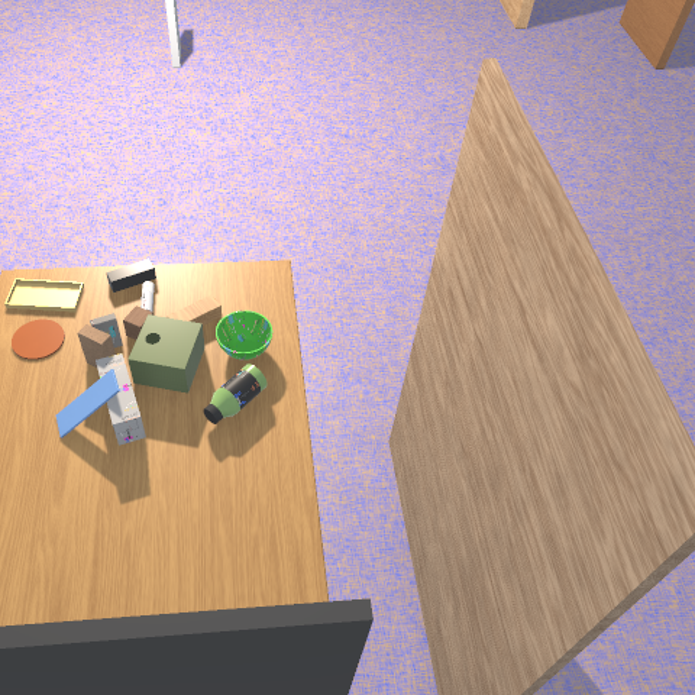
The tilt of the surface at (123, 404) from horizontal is 0 deg.
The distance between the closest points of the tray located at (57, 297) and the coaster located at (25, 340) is 25 millimetres.
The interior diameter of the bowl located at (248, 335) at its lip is 89 millimetres.
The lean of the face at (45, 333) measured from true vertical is 90 deg.
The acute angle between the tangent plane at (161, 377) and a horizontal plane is 90 deg.
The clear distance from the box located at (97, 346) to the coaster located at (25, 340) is 60 millimetres.
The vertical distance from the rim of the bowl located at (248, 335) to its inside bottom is 45 millimetres.
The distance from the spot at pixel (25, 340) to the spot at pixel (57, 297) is 109 millimetres.
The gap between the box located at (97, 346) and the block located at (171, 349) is 37 millimetres.
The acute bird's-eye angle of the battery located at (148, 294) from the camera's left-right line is 83 deg.
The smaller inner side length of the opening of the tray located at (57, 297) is 59 millimetres.
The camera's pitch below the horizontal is 50 deg.
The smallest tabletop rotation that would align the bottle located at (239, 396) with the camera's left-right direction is 52 deg.
